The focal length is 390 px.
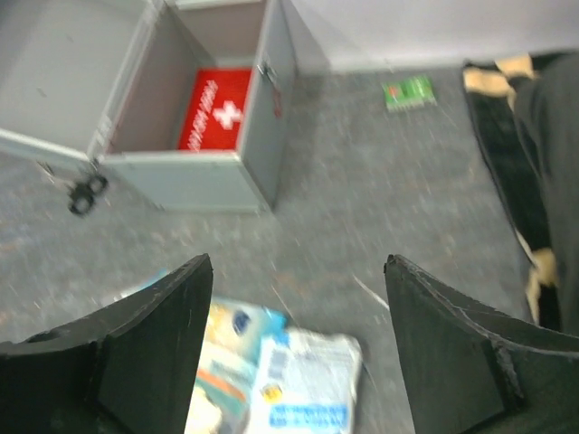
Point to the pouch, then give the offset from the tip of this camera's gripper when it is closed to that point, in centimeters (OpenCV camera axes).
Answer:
(214, 108), offset (-10.3, -16.3, 38.0)

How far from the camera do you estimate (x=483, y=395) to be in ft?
0.23

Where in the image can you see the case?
(192, 179)

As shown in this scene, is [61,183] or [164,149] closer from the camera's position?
[164,149]

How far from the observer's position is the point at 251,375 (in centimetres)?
37.9

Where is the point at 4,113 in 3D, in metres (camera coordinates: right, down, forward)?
(-0.301, -0.110, 0.421)

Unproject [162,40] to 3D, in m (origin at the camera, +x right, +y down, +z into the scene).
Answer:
(-0.162, -0.226, 0.504)

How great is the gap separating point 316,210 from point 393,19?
10.49 inches

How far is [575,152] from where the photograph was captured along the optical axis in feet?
0.98

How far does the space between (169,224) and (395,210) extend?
276 millimetres

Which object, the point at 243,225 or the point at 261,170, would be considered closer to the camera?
the point at 261,170

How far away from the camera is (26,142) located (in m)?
0.39

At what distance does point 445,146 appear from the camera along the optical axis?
453 millimetres

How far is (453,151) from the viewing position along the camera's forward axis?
1.473 feet

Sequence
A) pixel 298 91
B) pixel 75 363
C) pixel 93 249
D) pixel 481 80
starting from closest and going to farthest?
pixel 75 363 < pixel 481 80 < pixel 93 249 < pixel 298 91

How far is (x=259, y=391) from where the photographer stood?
1.204 ft

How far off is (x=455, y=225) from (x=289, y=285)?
0.619ft

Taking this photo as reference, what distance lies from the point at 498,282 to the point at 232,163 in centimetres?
28.5

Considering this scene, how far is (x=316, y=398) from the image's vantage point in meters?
0.35
